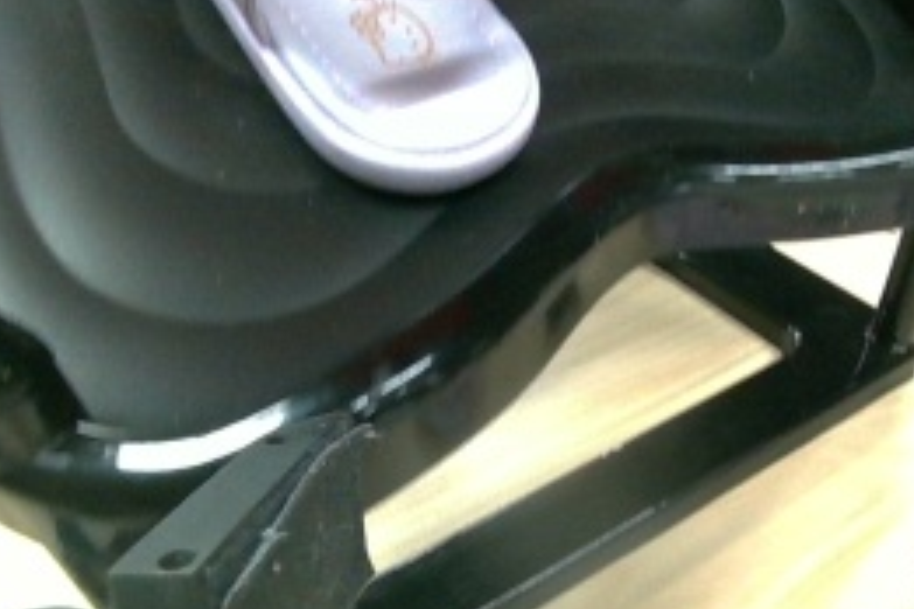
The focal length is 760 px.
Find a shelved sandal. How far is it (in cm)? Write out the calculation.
Position in the image: (376, 64)
Endpoints: (271, 91), (537, 91)
Size in pixels = 537 - 271 = 266 px
True size ~ 5.4 cm
Depth = focal length * true size / size in pixels = 760 * 5.4 / 266 = 15.4 cm
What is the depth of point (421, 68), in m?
0.156
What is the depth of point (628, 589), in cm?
21.9
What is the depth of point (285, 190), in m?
0.152
